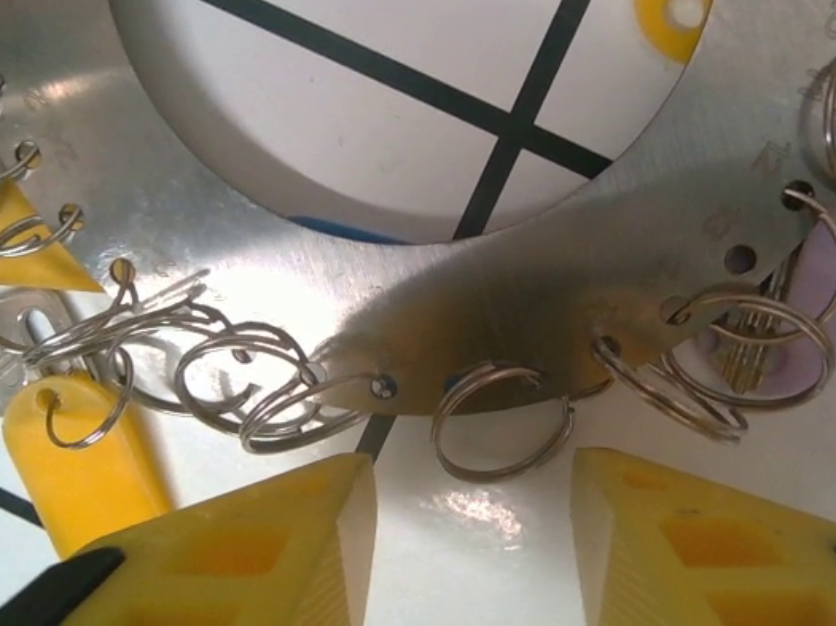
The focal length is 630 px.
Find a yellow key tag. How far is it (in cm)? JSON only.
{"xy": [80, 437], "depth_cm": 10.8}
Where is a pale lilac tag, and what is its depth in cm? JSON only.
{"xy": [817, 282], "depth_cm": 9.5}
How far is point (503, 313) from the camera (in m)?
0.096
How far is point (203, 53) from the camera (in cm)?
9.9
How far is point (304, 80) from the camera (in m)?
0.098
